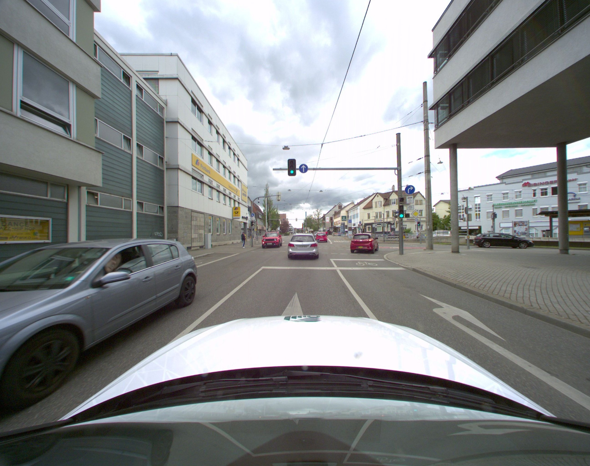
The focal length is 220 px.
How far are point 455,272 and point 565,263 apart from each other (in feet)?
21.5

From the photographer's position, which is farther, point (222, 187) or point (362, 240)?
point (222, 187)

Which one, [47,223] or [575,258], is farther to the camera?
[575,258]

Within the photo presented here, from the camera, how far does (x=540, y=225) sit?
122 ft

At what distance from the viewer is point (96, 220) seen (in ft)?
36.1

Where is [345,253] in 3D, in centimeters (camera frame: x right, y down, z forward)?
(328, 155, 1558)

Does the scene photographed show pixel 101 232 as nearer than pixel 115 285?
No

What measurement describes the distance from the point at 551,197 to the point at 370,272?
4794 cm

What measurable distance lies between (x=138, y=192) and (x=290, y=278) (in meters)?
12.6

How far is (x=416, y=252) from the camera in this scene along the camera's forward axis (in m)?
14.4

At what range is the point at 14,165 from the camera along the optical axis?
6976 mm

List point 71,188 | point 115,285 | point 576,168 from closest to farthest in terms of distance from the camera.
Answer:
1. point 115,285
2. point 71,188
3. point 576,168

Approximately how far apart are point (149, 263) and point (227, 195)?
2577 centimetres

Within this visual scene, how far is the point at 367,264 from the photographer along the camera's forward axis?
10.5 metres

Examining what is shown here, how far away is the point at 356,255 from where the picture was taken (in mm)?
14647

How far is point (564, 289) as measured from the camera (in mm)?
5591

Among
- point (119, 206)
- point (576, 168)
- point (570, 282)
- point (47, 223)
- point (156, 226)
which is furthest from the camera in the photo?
point (576, 168)

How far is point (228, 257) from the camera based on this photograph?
14.0 meters

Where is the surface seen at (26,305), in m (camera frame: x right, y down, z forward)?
(-2.68, 0.72, 2.17)

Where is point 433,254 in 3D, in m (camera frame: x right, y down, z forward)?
(7.89, 1.33, 13.00)

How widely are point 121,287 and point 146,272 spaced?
34cm

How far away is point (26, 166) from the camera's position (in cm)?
729

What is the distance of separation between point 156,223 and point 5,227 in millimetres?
7897
